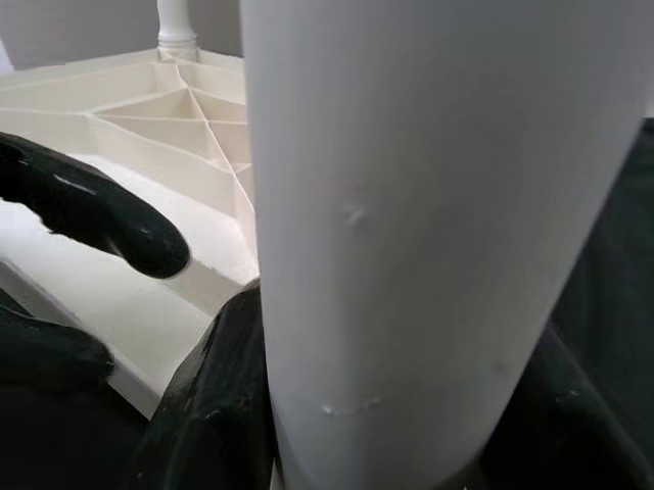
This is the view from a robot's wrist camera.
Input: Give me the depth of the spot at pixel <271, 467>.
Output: 6.3 cm
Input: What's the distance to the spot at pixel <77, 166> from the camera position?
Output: 14.7 cm
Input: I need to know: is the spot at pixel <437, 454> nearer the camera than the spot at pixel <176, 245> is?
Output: yes
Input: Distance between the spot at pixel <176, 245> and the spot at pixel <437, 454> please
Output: 11.6 cm
